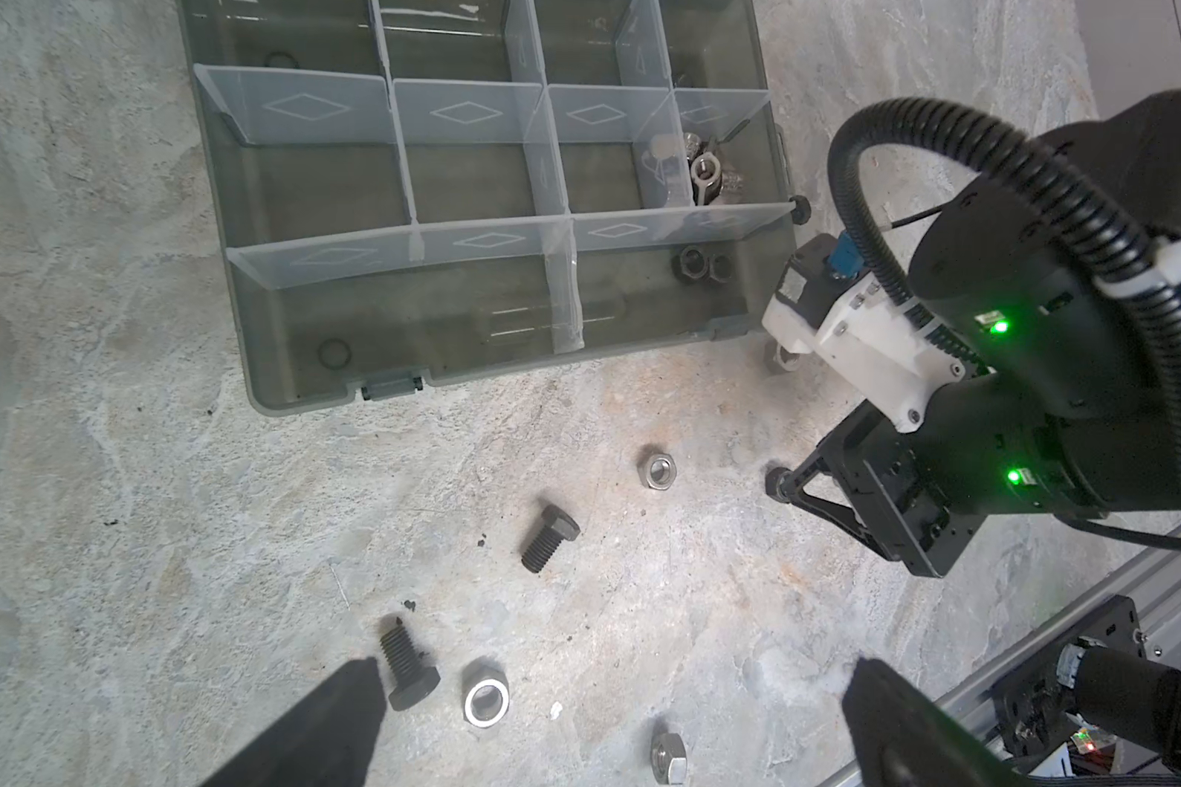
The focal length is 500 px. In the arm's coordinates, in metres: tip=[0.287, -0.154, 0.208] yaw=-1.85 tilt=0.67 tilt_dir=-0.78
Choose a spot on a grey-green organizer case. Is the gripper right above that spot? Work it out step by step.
Grey-green organizer case: at (314, 186)
Spot straight below the gripper: (480, 535)
Error right in the image ≈ -0.090 m
Error up in the image ≈ 0.173 m
Image right, in the arm's axes = (cos(yaw), sin(yaw)) = (cos(-1.85), sin(-1.85)) = (-0.276, -0.961)
Image up, in the arm's axes = (-sin(yaw), cos(yaw)) = (0.961, -0.276)
Move = error right · image right + error up · image up = -0.090 · (-0.276, -0.961) + 0.173 · (0.961, -0.276) = (0.191, 0.039) m
New position = tip + move = (0.287, -0.154) + (0.191, 0.039) = (0.478, -0.115) m
Distance to move = √(0.191² + 0.039²) = 0.195 m
Lined up (within 0.02 m)? 0.195 ≥ 0.02, so no
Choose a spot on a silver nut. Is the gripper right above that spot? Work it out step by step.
Silver nut: at (670, 758)
Spot straight below the gripper: (480, 535)
Error right in the image ≈ 0.109 m
Error up in the image ≈ -0.123 m
Image right, in the arm's axes = (cos(yaw), sin(yaw)) = (cos(-1.85), sin(-1.85)) = (-0.276, -0.961)
Image up, in the arm's axes = (-sin(yaw), cos(yaw)) = (0.961, -0.276)
Move = error right · image right + error up · image up = 0.109 · (-0.276, -0.961) + (-0.123) · (0.961, -0.276) = (-0.148, -0.071) m
New position = tip + move = (0.287, -0.154) + (-0.148, -0.071) = (0.139, -0.225) m
Distance to move = √((-0.148)² + (-0.071)²) = 0.164 m
Lined up (within 0.02 m)? 0.164 ≥ 0.02, so no
